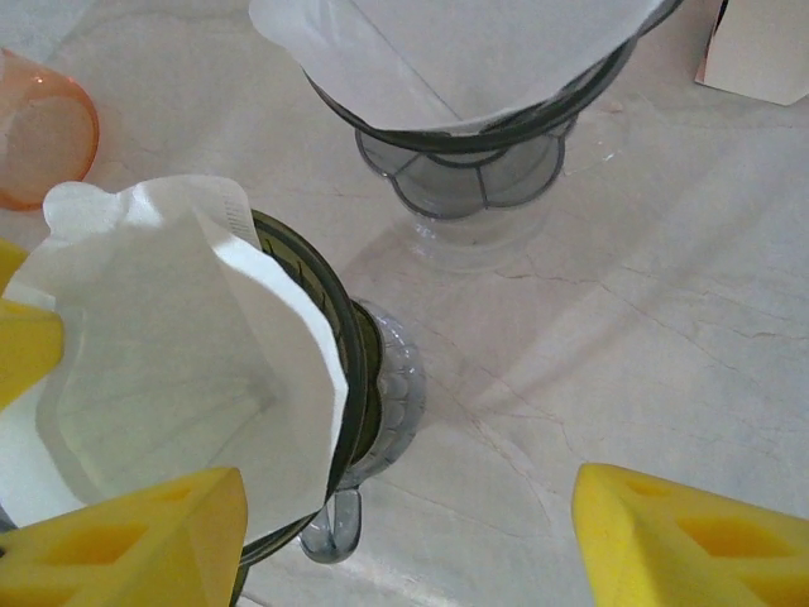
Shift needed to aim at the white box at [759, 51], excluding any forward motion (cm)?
19.3cm right, 7.8cm up
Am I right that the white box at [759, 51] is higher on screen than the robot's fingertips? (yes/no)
yes
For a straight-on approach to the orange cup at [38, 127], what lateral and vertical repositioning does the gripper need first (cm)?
27.2cm left, 3.0cm up
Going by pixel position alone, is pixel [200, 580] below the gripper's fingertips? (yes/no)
yes
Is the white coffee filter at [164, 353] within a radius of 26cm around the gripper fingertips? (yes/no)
yes
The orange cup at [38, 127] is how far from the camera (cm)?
36.7cm
